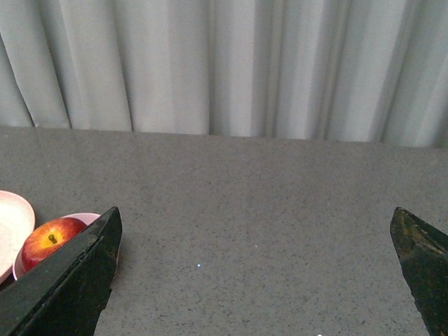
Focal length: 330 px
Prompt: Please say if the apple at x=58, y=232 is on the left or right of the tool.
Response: Left, as far as I can tell.

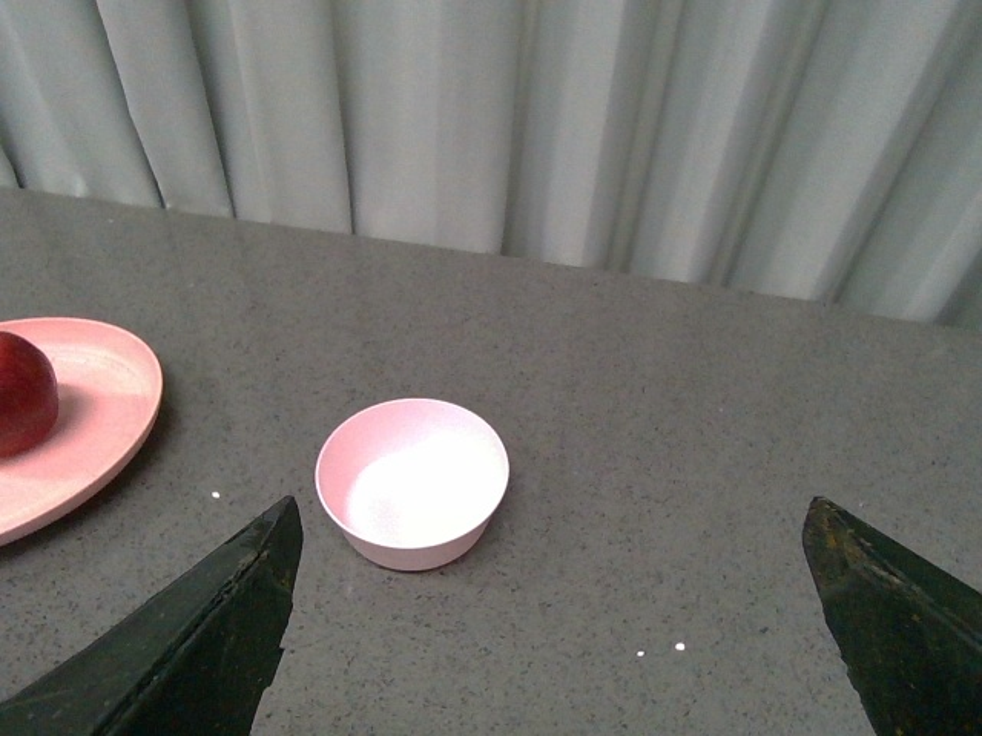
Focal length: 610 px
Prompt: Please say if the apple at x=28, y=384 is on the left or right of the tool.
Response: Left, as far as I can tell.

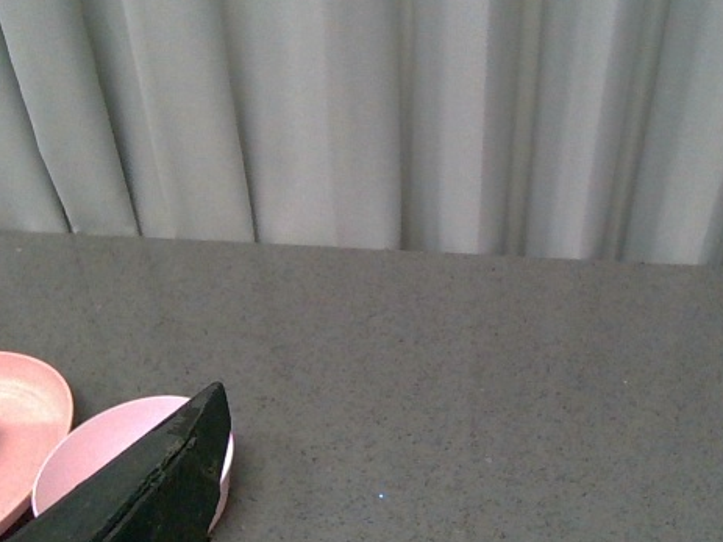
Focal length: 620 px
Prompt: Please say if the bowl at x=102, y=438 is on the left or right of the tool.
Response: Left, as far as I can tell.

